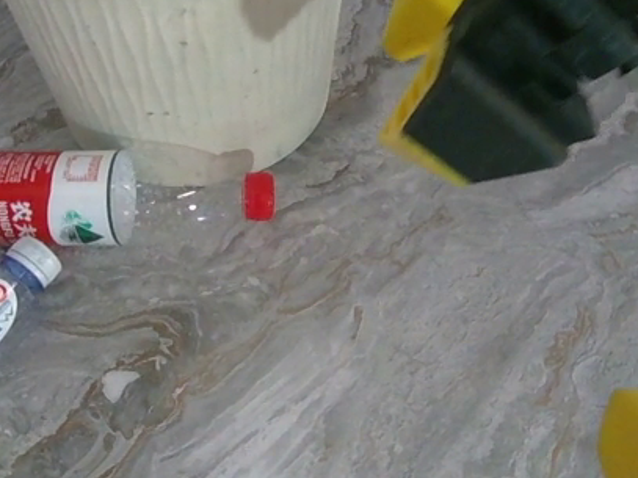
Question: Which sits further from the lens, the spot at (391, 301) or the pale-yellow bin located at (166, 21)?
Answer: spot at (391, 301)

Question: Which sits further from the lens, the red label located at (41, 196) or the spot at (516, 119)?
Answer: red label located at (41, 196)

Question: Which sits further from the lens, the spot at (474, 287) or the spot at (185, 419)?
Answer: spot at (474, 287)

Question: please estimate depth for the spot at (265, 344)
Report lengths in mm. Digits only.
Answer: 380

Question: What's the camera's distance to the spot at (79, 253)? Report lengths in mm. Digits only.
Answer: 413

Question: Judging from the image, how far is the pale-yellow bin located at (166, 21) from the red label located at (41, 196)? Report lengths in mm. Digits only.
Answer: 136

